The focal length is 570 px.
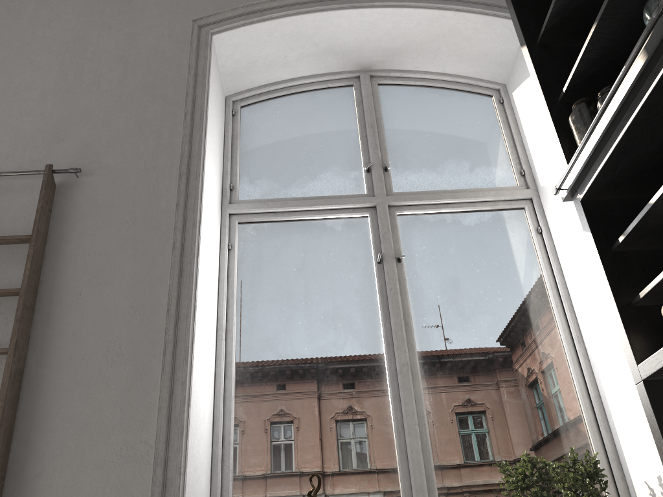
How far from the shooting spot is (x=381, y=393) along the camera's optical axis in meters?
2.71

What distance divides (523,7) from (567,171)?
3.53 ft

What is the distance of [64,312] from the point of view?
7.73 ft

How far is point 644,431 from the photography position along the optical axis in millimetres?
2310

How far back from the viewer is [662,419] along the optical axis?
69.4 inches

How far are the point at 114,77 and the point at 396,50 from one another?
169cm

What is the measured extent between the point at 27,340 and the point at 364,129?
7.15 feet

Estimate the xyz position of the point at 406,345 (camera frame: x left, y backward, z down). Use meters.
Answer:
(-0.37, -2.78, 0.45)

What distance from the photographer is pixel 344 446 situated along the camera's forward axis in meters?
2.58

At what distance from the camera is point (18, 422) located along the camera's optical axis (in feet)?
6.99

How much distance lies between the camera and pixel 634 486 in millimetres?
2404

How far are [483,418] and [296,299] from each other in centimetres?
107

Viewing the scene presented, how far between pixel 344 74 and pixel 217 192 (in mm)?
1253

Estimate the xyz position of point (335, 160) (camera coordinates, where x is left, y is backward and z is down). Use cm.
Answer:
(-2, -341, -55)

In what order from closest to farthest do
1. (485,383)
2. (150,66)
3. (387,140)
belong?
(485,383)
(150,66)
(387,140)

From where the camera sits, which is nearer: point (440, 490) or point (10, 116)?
point (440, 490)

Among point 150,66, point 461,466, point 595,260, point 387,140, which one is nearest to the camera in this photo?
point 595,260

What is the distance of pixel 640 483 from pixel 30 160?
3.07 m

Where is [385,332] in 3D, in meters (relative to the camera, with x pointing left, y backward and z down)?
(-0.27, -2.84, 0.39)

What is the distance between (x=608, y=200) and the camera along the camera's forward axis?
7.14 ft

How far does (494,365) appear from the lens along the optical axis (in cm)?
278

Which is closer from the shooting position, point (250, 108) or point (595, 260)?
point (595, 260)

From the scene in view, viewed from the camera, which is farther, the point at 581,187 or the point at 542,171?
the point at 542,171
